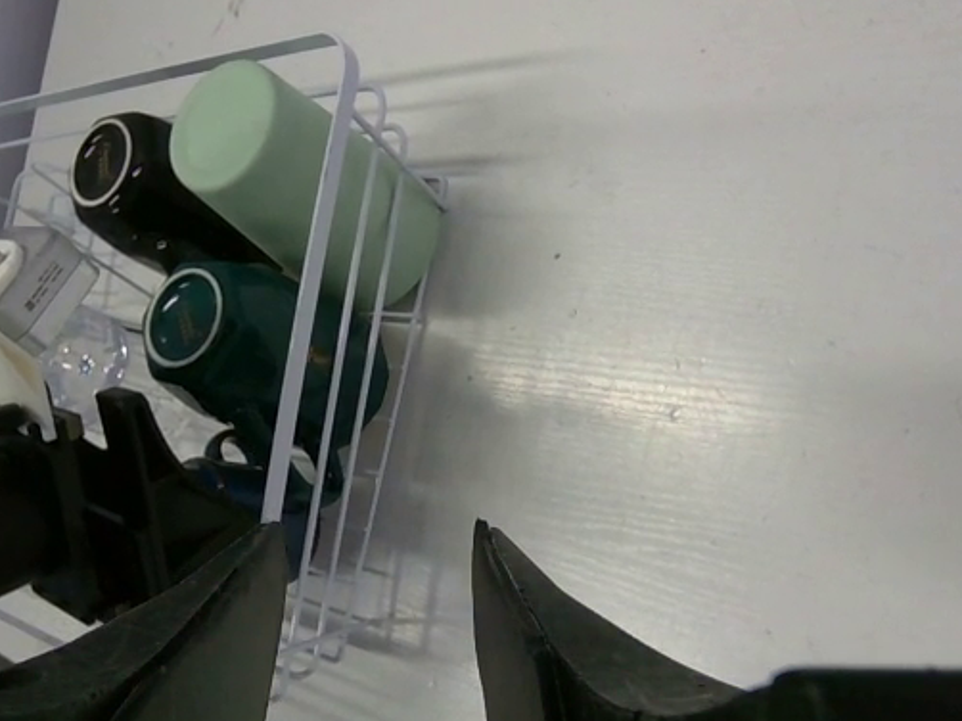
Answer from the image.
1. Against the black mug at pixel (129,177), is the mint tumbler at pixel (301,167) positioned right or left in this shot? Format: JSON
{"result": "right"}
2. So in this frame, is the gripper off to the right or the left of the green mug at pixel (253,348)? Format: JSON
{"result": "right"}
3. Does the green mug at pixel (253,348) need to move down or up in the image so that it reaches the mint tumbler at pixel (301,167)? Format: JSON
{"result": "up"}
